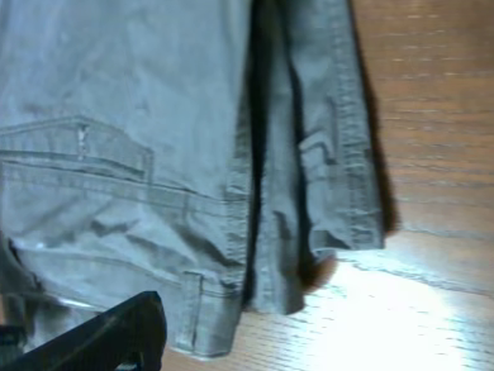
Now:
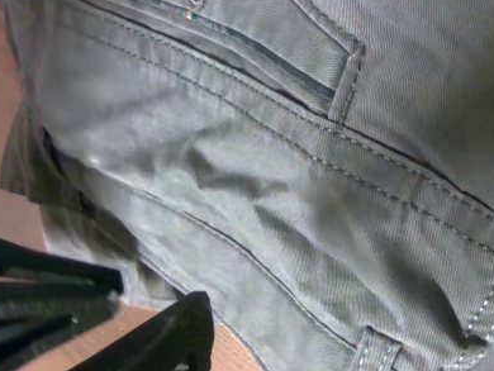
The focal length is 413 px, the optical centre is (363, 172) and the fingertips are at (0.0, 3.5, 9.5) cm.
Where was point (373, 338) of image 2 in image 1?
[188, 276]
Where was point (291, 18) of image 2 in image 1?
[123, 147]
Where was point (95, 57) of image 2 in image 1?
[34, 191]
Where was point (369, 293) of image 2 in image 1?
[182, 255]
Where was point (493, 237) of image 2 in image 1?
[218, 210]
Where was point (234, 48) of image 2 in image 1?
[106, 167]
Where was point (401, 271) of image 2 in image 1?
[191, 240]
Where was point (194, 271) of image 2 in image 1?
[108, 291]
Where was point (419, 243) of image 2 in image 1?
[195, 224]
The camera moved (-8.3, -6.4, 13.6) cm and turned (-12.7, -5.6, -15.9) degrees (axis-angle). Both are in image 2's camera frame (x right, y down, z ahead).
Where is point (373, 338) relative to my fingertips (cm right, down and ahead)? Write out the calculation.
Match in image 1: (188, 276)
Lens distortion: small
Corrected for the turn = (188, 276) rotated by (12.7, 5.6, 15.9) degrees = (228, 138)
Parallax in y = 138 − 338 = -200 px
Pixels from centre = 138 − 172 = -34 px
Depth = (focal length × move down − pixels from centre × move ahead) / parallax = (413 × (-6.4) − (-34) × 13.6) / (-200) = (-2643.2 − (-462.4)) / (-200) = -2180.8 / (-200) = 10.9 cm
Right of the camera = (x − centre x) × depth / focal length = (373 − 363) × 10.9 / 413 = 0.3 cm
Down from the camera = (y − centre y) × depth / focal length = (338 − 172) × 10.9 / 413 = 4.4 cm
From the fingertips = (right, down, depth) − fingertips = (0.3, 4.4, 10.9) − (0.0, 3.5, 9.5) = (0.3, 0.9, 1.4) cm
Would closing now pinch that exact spot? maybe
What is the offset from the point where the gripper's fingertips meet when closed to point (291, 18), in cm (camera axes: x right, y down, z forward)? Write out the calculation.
Match in image 1: (123, 147)
Lens distortion: small
Corrected for the turn = (123, 147) rotated by (12.7, 5.6, 15.9) degrees = (191, -4)
Parallax in x = 191 − 291 = -100 px
Pixels from centre = 191 − 363 = -172 px
Depth = (focal length × move right − pixels from centre × move ahead) / parallax = (413 × (-8.3) − (-172) × 13.6) / (-100) = (-3427.9 − (-2339.2)) / (-100) = -1088.7 / (-100) = 10.9 cm
Right of the camera = (x − centre x) × depth / focal length = (291 − 363) × 10.9 / 413 = -1.9 cm
Down from the camera = (y − centre y) × depth / focal length = (18 − 172) × 10.9 / 413 = -4.1 cm
From the fingertips = (right, down, depth) − fingertips = (-1.9, -4.1, 10.9) − (0.0, 3.5, 9.5) = (-1.9, -7.6, 1.4) cm
Would closing now pinch that exact spot? no
